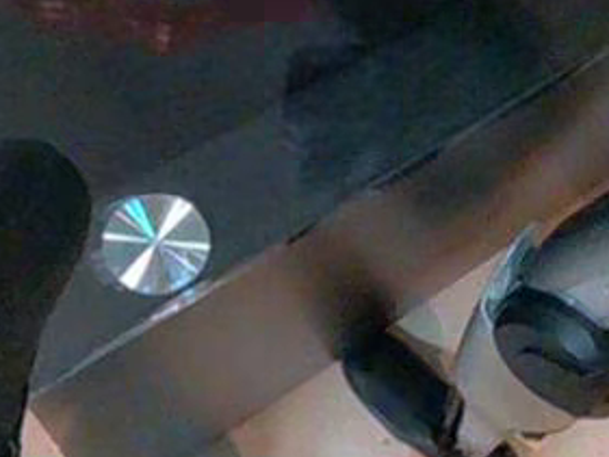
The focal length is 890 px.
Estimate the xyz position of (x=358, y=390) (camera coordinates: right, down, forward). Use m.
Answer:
(0.043, 0.133, 0.749)

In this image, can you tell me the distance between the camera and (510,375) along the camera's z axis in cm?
48.9

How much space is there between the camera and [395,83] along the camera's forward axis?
270mm

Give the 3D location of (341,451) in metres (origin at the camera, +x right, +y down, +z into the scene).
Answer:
(0.028, 0.176, 0.728)

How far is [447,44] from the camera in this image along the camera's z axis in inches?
10.83

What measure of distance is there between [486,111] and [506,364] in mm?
245

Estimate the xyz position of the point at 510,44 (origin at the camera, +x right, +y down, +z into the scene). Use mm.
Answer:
(65, -58, 277)

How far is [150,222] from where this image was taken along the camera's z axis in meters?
0.247

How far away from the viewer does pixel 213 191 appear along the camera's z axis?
25.2 cm

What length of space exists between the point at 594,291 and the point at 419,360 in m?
0.338

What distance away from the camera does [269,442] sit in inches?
28.35

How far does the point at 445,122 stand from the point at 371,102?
0.076ft

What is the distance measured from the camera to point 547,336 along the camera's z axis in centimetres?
45.3

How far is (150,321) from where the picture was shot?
0.783 feet

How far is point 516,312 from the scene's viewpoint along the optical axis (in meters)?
0.466
